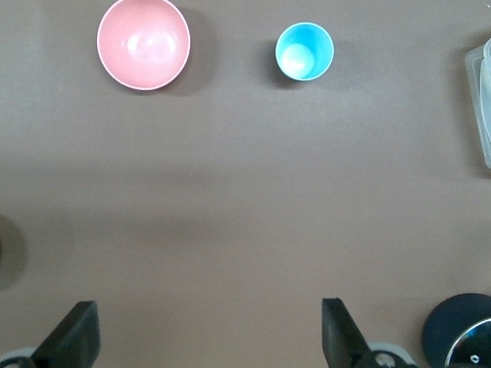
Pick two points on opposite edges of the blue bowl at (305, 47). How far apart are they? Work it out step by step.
Actual size: about 8.5 cm
Opposite edges: (304, 23), (304, 80)
Size in the image = 80 - 23 = 57 px
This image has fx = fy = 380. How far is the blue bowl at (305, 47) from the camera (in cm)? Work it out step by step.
Distance = focal length * actual size / size in the image = 380 * 8.5 / 57 = 56.7 cm
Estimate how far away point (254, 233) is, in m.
0.616
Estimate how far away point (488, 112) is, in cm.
54.9
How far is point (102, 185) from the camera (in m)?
0.620
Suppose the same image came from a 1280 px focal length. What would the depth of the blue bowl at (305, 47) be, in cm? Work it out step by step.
Distance = focal length * actual size / size in the image = 1280 * 8.5 / 57 = 190.9 cm
